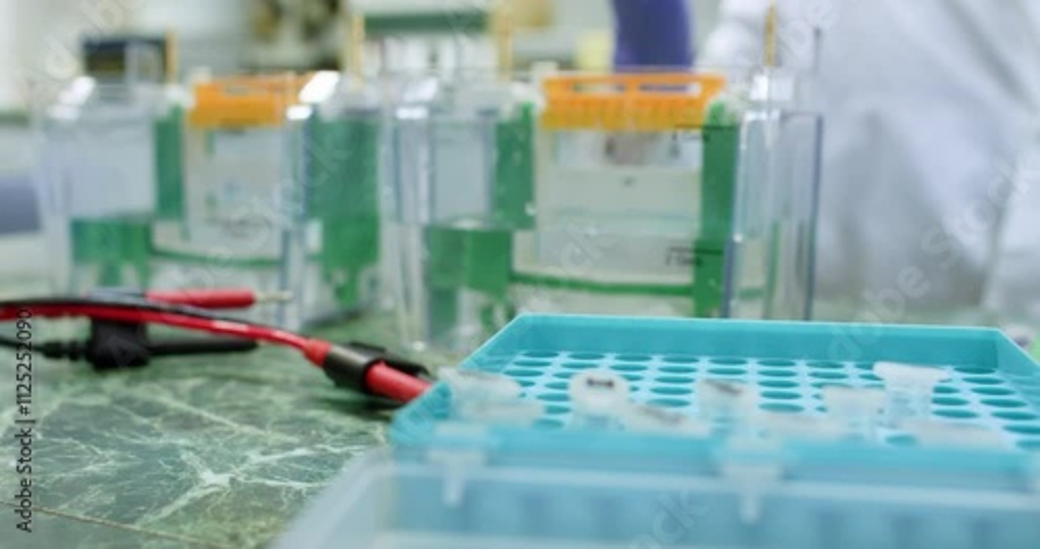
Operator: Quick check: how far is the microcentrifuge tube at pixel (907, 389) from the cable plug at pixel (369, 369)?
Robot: 17.6 centimeters
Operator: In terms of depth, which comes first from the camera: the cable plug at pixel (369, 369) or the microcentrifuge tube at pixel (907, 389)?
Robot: the microcentrifuge tube
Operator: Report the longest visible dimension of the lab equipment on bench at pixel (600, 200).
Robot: 15.2 centimeters
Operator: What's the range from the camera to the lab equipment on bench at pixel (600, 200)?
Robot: 57.9 centimeters
